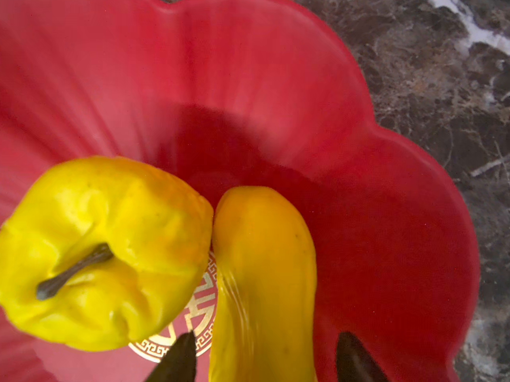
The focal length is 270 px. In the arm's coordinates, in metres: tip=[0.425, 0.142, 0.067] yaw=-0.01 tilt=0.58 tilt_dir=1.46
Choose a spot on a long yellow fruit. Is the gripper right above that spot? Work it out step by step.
Long yellow fruit: at (261, 261)
Where the gripper would land: (261, 344)
Error right in the picture ≈ 0.000 m
Error up in the picture ≈ 0.027 m
Picture right, in the arm's axes = (cos(yaw), sin(yaw)) = (cos(-0.01), sin(-0.01)) = (1.000, -0.010)
Picture up, in the arm's axes = (-sin(yaw), cos(yaw)) = (0.010, 1.000)
Move = error right · picture right + error up · picture up = 0.000 · (1.000, -0.010) + 0.027 · (0.010, 1.000) = (0.000, 0.027) m
Target = tip + move = (0.425, 0.142) + (0.000, 0.027) = (0.425, 0.169) m
Length of the move = √(0.000² + 0.027²) = 0.027 m
Lined up (within 0.02 m)? 0.027 ≥ 0.02, so no
